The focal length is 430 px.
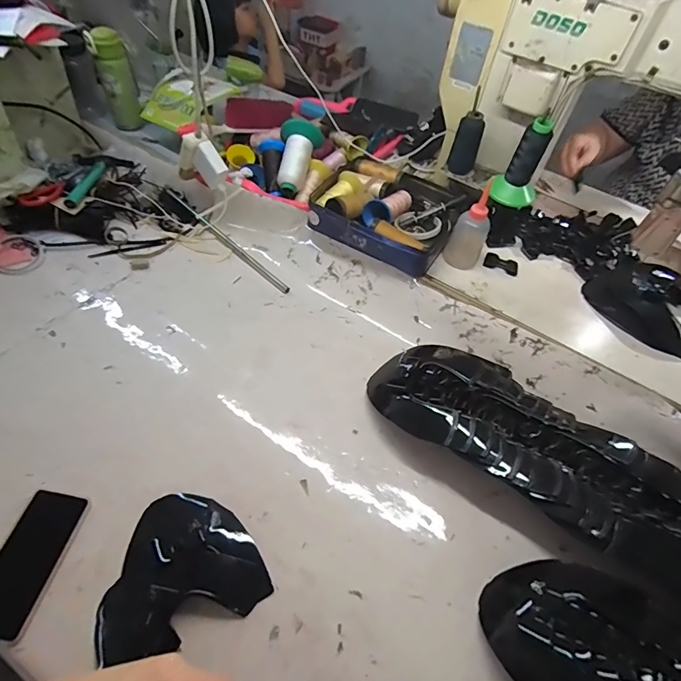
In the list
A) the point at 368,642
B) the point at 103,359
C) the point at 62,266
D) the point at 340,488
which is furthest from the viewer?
the point at 62,266

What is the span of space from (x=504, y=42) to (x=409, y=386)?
0.591m

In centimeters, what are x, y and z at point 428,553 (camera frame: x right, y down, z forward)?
(11.8, 28.7, 58.1)

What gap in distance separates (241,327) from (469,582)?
0.539 metres

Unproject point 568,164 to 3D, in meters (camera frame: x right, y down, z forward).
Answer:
(0.474, -0.367, 0.897)

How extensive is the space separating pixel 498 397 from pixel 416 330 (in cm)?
19.9

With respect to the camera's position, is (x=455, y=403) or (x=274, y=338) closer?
(x=455, y=403)

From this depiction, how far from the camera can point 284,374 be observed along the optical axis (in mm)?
721

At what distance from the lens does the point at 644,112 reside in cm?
97.0

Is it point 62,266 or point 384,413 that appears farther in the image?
point 62,266

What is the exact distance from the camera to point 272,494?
0.606 m

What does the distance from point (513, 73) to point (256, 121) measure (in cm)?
61.1

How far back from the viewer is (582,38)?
656mm

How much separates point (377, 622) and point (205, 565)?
0.220 m

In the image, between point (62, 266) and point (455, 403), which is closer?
point (455, 403)

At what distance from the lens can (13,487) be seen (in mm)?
574

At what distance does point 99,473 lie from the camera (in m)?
0.603

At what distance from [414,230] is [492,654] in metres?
0.670

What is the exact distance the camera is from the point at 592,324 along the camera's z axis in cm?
74.5

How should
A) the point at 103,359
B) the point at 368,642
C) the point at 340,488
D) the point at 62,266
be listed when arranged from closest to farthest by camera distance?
the point at 368,642 < the point at 340,488 < the point at 103,359 < the point at 62,266

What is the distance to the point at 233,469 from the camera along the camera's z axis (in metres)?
0.620

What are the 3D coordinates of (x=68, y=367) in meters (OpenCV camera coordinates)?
(-0.443, 0.044, 0.701)

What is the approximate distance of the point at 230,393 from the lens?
685 millimetres
